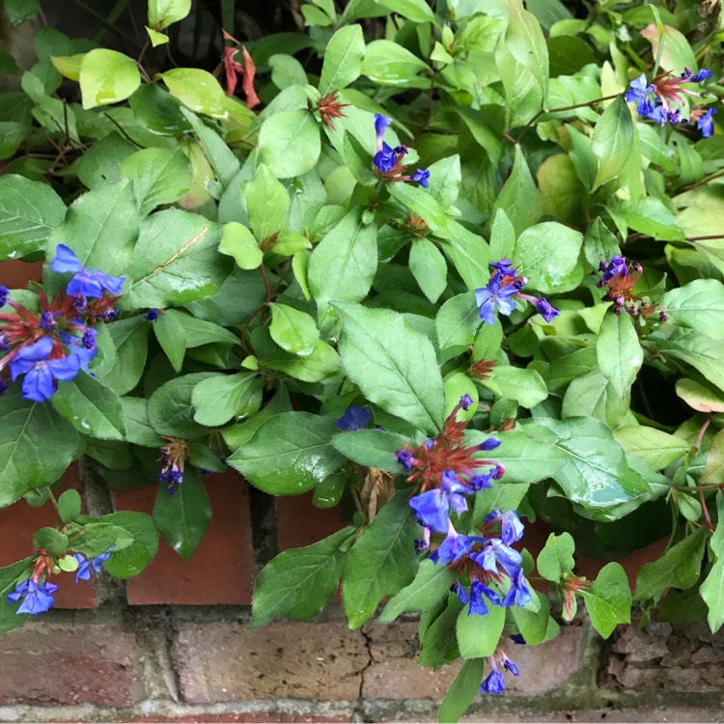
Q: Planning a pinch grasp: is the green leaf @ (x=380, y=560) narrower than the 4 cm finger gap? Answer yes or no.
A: Yes.
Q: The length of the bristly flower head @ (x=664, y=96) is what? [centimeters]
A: 4.6
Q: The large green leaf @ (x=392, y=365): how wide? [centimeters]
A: 3.4
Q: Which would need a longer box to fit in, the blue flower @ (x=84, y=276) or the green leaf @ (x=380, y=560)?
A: green leaf
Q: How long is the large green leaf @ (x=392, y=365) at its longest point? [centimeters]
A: 6.4
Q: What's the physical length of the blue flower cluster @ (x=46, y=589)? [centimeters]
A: 5.4
